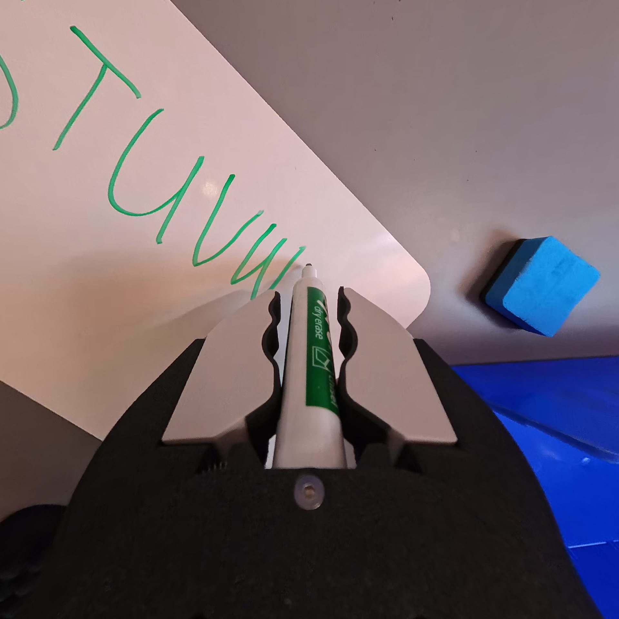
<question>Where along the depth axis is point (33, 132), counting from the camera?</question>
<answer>approx. 5.4 in</answer>
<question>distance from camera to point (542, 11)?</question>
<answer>approx. 5.9 in</answer>
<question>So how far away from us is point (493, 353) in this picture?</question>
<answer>approx. 7.6 in</answer>
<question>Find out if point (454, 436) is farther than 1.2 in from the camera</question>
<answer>yes</answer>
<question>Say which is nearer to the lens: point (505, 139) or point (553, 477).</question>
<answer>point (505, 139)</answer>
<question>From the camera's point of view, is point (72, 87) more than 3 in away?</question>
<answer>yes</answer>
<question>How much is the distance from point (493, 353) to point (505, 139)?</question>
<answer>approx. 5.6 in</answer>
